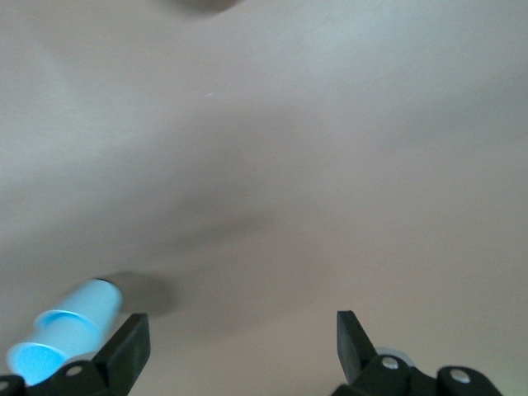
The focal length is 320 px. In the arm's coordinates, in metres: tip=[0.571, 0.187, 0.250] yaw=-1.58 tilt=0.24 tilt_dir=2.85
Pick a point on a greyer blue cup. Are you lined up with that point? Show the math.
Greyer blue cup: pixel (70, 330)
Going straight down, the gripper lands at: (268, 178)
Offset right in the picture ≈ -0.222 m
Offset up in the picture ≈ -0.151 m
Picture right, in the arm's axes = (cos(yaw), sin(yaw)) = (cos(-1.58), sin(-1.58)) = (-0.009, -1.000)
Picture up, in the arm's axes = (-sin(yaw), cos(yaw)) = (1.000, -0.009)
Move = offset right × picture right + offset up × picture up = -0.222 × (-0.009, -1.000) + (-0.151) × (1.000, -0.009) = (-0.149, 0.223) m
New position = tip + move = (0.571, 0.187) + (-0.149, 0.223) = (0.422, 0.410) m
Distance to move = √((-0.149)² + 0.223²) = 0.268 m
Lined up (within 0.02 m)? 0.268 ≥ 0.02, so no
